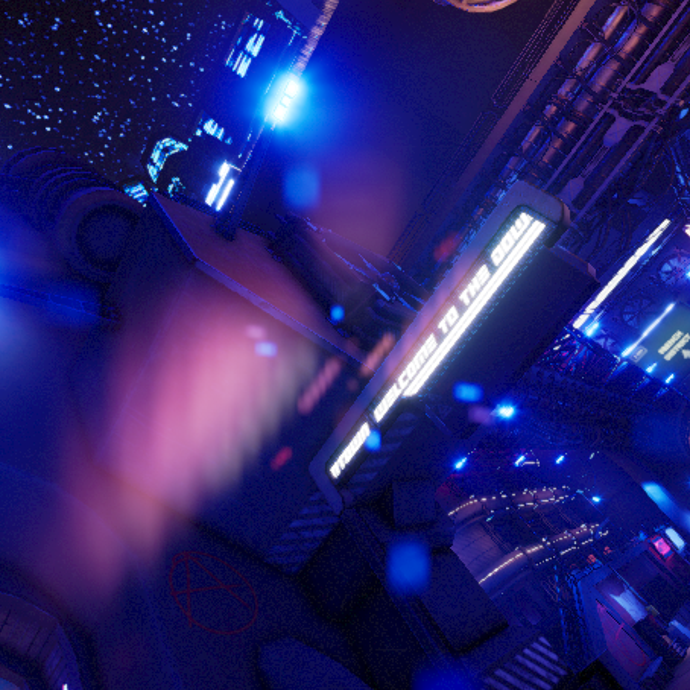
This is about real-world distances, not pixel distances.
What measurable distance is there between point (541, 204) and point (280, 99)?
5969 millimetres

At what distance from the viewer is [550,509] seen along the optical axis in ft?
149

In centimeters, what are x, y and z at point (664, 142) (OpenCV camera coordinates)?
(1279, -805, 1963)

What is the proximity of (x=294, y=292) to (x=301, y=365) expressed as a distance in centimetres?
175

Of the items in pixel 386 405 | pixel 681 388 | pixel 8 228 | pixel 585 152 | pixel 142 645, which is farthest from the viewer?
pixel 681 388

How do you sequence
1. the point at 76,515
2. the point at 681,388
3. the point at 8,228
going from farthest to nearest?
1. the point at 681,388
2. the point at 8,228
3. the point at 76,515

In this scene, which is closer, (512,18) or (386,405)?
(386,405)

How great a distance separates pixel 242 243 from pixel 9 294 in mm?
4410

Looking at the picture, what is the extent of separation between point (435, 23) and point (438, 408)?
80737 mm

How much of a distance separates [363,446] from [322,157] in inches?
2930

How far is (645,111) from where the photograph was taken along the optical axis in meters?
19.9

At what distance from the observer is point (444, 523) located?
11.1 meters

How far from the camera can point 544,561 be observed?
34527 millimetres

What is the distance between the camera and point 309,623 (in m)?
9.64

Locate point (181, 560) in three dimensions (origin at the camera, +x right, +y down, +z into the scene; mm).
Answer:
(-3156, 4181, 9273)

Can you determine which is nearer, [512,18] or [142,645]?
[142,645]

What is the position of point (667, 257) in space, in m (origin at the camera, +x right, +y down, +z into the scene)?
(34.24, -9.14, 51.45)

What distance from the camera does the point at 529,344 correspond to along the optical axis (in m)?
5.76

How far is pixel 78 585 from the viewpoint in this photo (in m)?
9.54

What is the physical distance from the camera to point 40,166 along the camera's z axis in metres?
16.9

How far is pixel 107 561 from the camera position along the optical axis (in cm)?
914

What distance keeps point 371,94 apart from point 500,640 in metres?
76.5

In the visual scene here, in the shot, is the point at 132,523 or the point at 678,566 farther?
the point at 678,566
